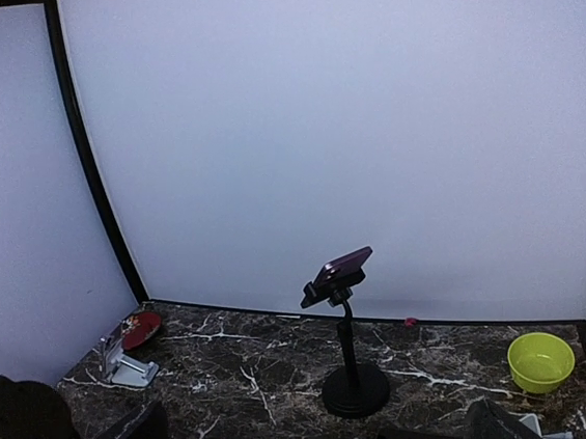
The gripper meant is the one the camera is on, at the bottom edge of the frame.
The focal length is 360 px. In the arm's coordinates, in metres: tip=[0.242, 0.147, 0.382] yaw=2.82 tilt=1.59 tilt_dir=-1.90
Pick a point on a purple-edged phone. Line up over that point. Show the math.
Purple-edged phone: pixel (346, 265)
Where the gripper would land: below the picture
Error right in the picture ≈ 0.017 m
Error up in the picture ≈ 0.316 m
Picture right, in the arm's axes = (cos(yaw), sin(yaw)) = (cos(2.82), sin(2.82)) = (-0.949, 0.316)
Picture up, in the arm's axes = (-sin(yaw), cos(yaw)) = (-0.316, -0.949)
Move = error right × picture right + error up × picture up = 0.017 × (-0.949, 0.316) + 0.316 × (-0.316, -0.949) = (-0.116, -0.295) m
Target = tip + move = (0.242, 0.147) + (-0.116, -0.295) = (0.126, -0.148) m
Distance to move = √((-0.116)² + (-0.295)²) = 0.317 m
Already lined up (within 0.02 m)? 0.317 ≥ 0.02, so no
